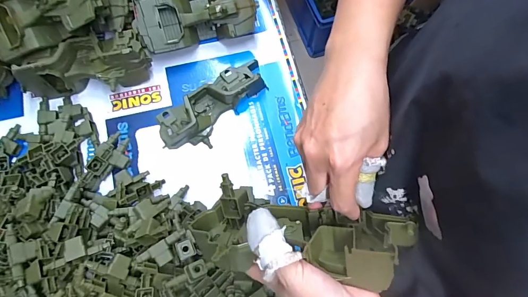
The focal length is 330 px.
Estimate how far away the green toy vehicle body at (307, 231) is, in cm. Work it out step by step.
Edges: (194, 218), (394, 268)
Real size: about 17.3 cm
Size in pixels = sqrt((394 - 194)^2 + (268 - 218)^2) = 206 px
Distance from the camera = focal length * real size / size in pixels = 330 * 17.3 / 206 = 27.7 cm
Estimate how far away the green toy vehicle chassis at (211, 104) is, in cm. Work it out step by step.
Edges: (164, 146), (261, 77)
Real size: about 17.9 cm
Size in pixels = sqrt((261 - 164)^2 + (146 - 77)^2) = 119 px
Distance from the camera = focal length * real size / size in pixels = 330 * 17.9 / 119 = 49.6 cm
